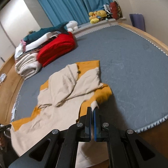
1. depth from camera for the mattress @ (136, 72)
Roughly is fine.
15 inches.
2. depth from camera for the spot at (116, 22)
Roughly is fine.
40 inches.
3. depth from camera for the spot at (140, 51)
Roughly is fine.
18 inches.
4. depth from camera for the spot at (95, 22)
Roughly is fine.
42 inches.
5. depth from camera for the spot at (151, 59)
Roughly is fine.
15 inches.
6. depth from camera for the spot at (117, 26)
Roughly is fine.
40 inches.
